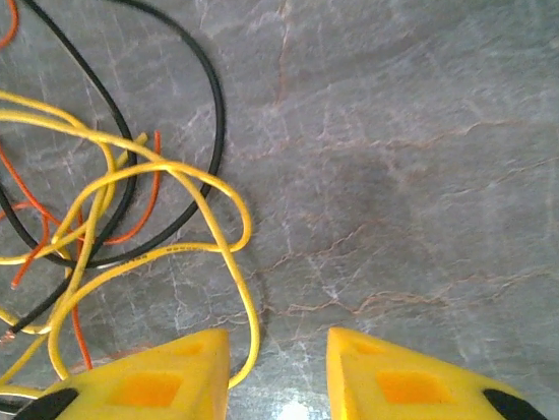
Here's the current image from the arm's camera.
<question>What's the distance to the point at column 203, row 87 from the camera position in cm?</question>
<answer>15.2 centimeters</answer>
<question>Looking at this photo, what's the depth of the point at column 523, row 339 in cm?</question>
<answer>13.2 centimeters</answer>
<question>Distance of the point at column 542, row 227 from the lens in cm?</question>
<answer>12.9 centimeters</answer>
